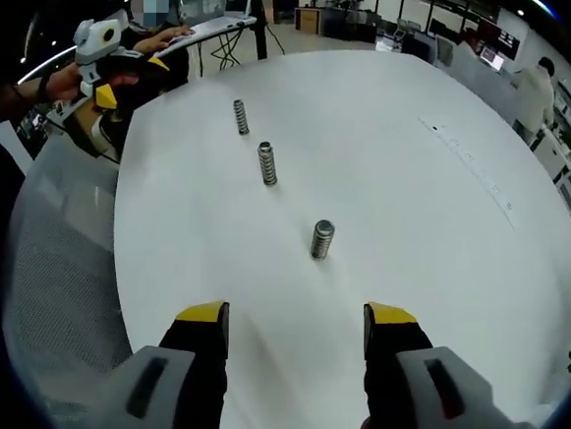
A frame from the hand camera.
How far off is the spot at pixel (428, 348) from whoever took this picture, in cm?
about 5.2 centimetres
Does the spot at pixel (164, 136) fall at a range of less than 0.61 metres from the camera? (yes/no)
yes
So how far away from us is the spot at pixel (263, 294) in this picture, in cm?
about 18.7 centimetres
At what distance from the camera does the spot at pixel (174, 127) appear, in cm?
about 34.1 centimetres
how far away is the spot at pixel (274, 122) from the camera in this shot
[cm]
about 31.9 centimetres
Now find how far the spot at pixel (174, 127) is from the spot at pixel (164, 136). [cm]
about 2.7 centimetres
